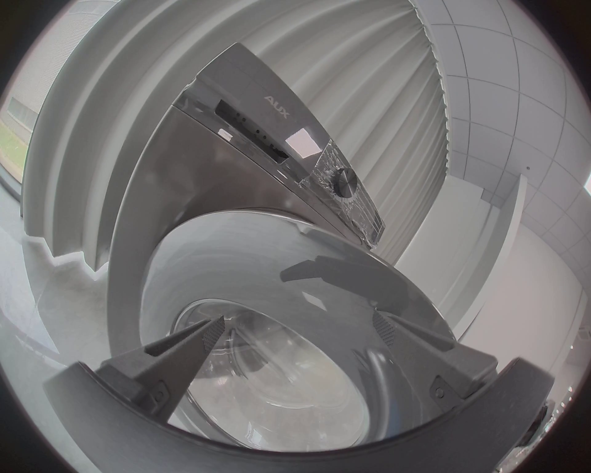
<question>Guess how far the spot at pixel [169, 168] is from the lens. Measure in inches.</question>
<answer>6.3</answer>
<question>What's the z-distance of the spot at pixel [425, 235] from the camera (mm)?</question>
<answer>2096</answer>
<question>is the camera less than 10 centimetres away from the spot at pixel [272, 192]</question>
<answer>no</answer>
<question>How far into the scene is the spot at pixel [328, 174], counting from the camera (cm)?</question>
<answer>27.3</answer>
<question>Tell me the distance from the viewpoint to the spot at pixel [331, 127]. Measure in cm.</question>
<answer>68.6</answer>
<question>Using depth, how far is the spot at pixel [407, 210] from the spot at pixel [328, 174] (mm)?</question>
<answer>1712</answer>
